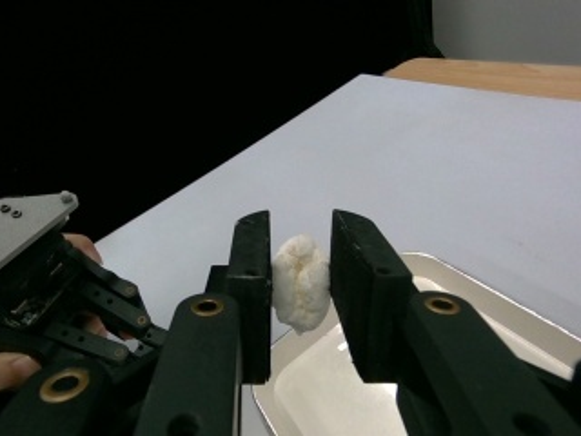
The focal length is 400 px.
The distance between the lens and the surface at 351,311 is 3.3 inches.
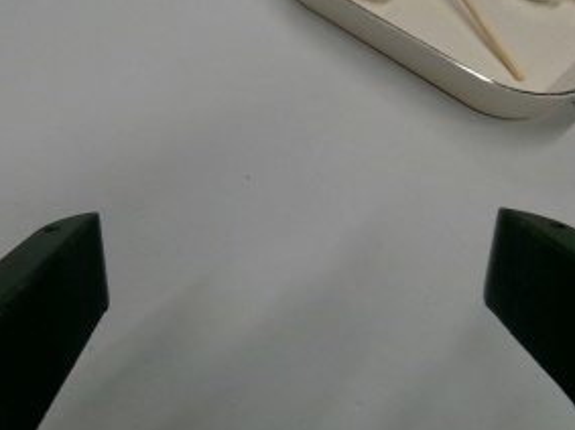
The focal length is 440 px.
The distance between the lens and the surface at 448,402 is 4.7 inches.
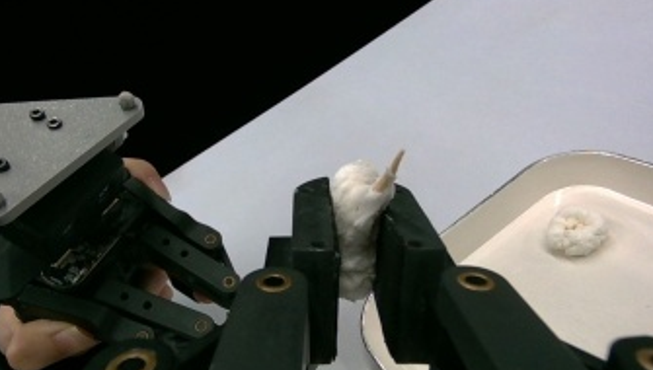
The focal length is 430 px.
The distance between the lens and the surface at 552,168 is 8.7 inches.
